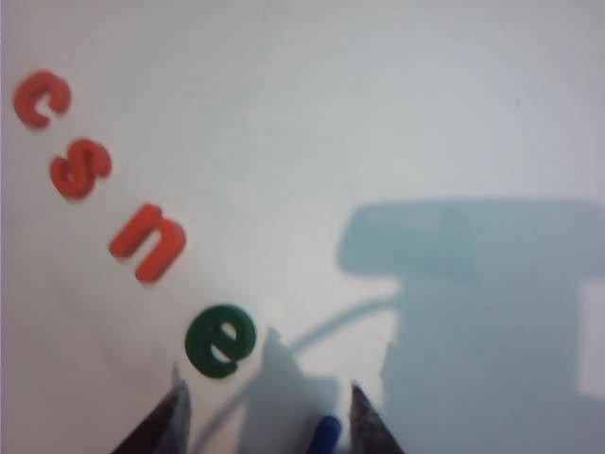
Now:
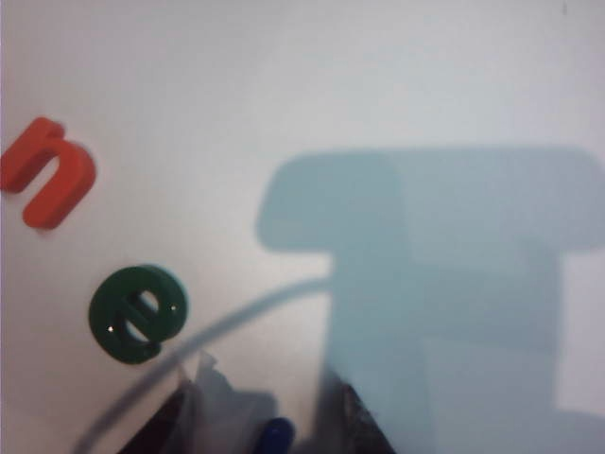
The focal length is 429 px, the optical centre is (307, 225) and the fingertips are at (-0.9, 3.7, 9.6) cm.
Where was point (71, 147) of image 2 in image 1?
[168, 222]
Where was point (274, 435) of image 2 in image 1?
[327, 429]
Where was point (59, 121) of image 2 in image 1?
[158, 204]
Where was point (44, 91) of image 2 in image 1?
[147, 183]
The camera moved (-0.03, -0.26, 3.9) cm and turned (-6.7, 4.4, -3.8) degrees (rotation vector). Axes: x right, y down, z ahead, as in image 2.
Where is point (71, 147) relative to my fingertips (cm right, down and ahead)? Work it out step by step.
In image 1: (168, 222)
Lens distortion: small
With the camera's turn undone = (168, 222) rotated by (6.7, -4.4, 3.8) degrees = (131, 160)
Shift in x = 131 − 71 = 60 px
Pixels from centre = 131 − 307 = -176 px
Depth = (focal length × move right − pixels from centre × move ahead) ÷ shift = (429 × (-0.03) − (-176) × 3.9) ÷ 60 = (-12.87 − (-686.4)) ÷ 60 = 673.53 ÷ 60 = 11.2 cm
Right of the camera = (x − centre x) × depth ÷ focal length = (71 − 307) × 11.2 ÷ 429 = -6.2 cm
Down from the camera = (y − centre y) × depth ÷ focal length = (147 − 225) × 11.2 ÷ 429 = -2.0 cm
Offset = (right, down, depth) − fingertips = (-6.2, -2.0, 11.2) − (-0.9, 3.7, 9.6) = (-5.3, -5.7, 1.6) cm
Is that point where the fingertips would close? no
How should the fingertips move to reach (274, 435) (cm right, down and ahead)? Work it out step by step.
In image 1: (327, 429)
Lens distortion: small
With the camera's turn undone = (327, 429) rotated by (6.7, -4.4, 3.8) degrees = (283, 370)
Shift in y = 370 − 435 = -65 px
Pixels from centre = 370 − 225 = 145 px
Depth = (focal length × move down − pixels from centre × move ahead) ÷ shift = (429 × (-0.26) − 145 × 3.9) ÷ (-65) = (-111.54 − 565.5) ÷ (-65) = -677.04 ÷ (-65) = 10.4 cm
Right of the camera = (x − centre x) × depth ÷ focal length = (274 − 307) × 10.4 ÷ 429 = -0.8 cm
Down from the camera = (y − centre y) × depth ÷ focal length = (435 − 225) × 10.4 ÷ 429 = 5.1 cm
Offset = (right, down, depth) − fingertips = (-0.8, 5.1, 10.4) − (-0.9, 3.7, 9.6) = (0.1, 1.4, 0.8) cm
Is that point where the fingertips would close? maybe
